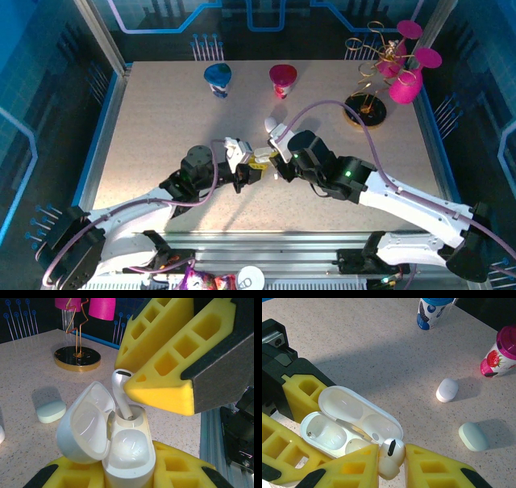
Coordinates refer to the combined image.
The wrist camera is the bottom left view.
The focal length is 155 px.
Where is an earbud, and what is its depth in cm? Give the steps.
Position in the image: (121, 391)
Edge pixels: (122, 413), (122, 369)
Apparent span = 413 - 369 = 44 px
True span: about 2.6 cm
Depth = focal length * true span / apparent span = 155 * 2.6 / 44 = 9.2 cm
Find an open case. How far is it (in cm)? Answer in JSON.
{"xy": [127, 452], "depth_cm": 6.1}
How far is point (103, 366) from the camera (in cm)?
54.3
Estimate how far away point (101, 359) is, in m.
0.579
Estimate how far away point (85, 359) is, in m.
0.516
